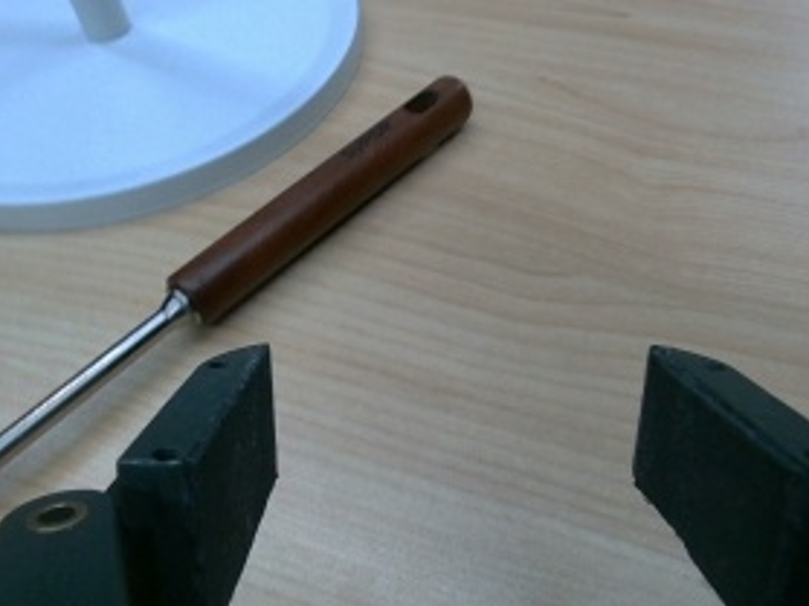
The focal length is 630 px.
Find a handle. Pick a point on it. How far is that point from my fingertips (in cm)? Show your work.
Where the fingertips would meet: pixel (451, 384), depth: about 11.2 cm
Handle: pixel (320, 201), depth: about 19.2 cm
Ahead = object depth - fingertip depth = 19.2 - 11.2 = 8.0 cm
Right of the fingertips: about -3.4 cm
Down from the fingertips: about -5.1 cm
Distance = sqrt(ahead^2 + right^2 + down^2) = sqrt(8.0^2 + (-3.4)^2 + (-5.1)^2) = 10.1 cm
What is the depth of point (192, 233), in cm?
20.7
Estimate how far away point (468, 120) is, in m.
0.234
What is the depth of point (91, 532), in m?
0.062
